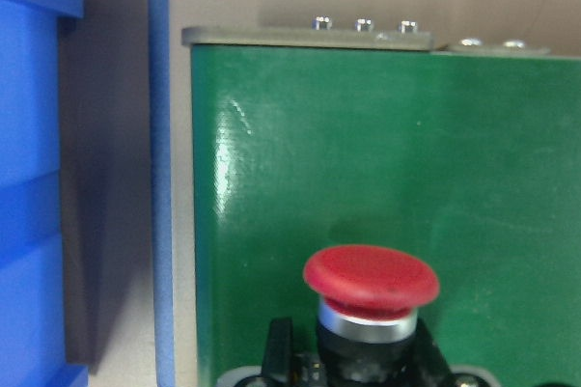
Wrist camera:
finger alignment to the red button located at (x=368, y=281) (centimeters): right: 0.4, up: 3.3
